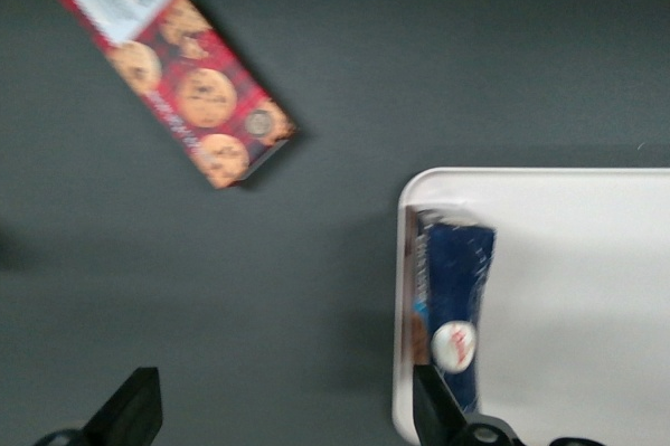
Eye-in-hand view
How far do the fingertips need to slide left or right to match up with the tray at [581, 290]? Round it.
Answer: right by 9in
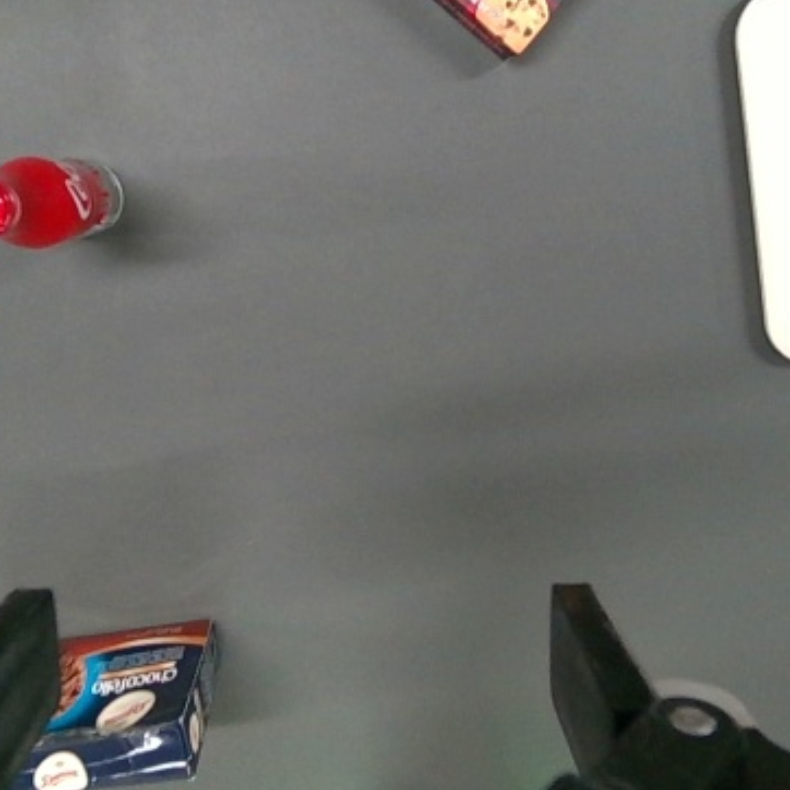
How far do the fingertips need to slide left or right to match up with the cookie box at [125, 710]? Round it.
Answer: left by 5in
